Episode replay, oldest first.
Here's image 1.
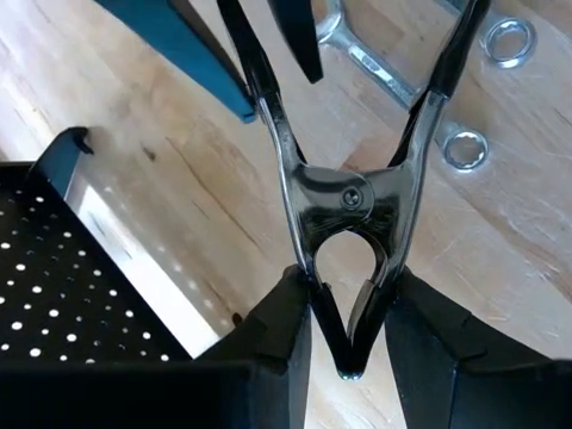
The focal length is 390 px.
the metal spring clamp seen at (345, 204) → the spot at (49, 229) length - 36.0 cm
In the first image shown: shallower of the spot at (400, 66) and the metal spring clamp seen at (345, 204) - the metal spring clamp seen at (345, 204)
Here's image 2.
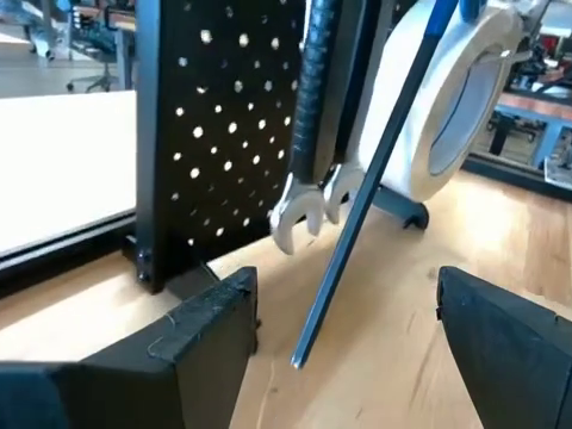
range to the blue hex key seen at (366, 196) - 13.0 cm
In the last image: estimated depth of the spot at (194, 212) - 24.3 cm
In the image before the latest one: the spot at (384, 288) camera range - 9.2 cm
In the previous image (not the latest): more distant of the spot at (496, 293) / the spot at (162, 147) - the spot at (162, 147)
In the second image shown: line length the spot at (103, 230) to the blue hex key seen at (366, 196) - 22.3 cm
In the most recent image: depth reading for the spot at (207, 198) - 24.7 cm
